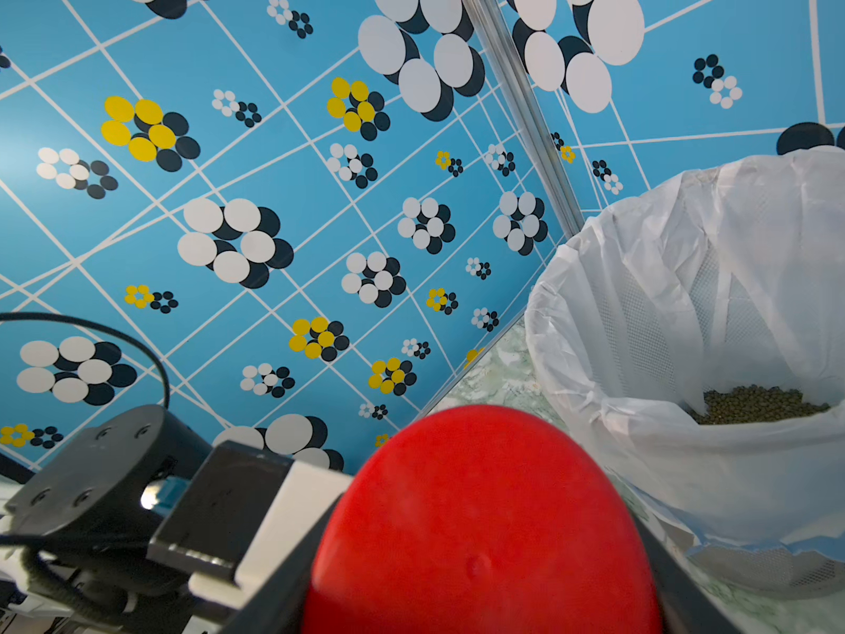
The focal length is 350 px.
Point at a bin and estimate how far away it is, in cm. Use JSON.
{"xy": [654, 307], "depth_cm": 35.9}
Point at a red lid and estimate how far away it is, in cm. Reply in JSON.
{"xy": [482, 522], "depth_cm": 6.8}
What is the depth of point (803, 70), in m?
0.379
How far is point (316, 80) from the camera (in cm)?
53.3
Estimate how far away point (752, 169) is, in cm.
26.9
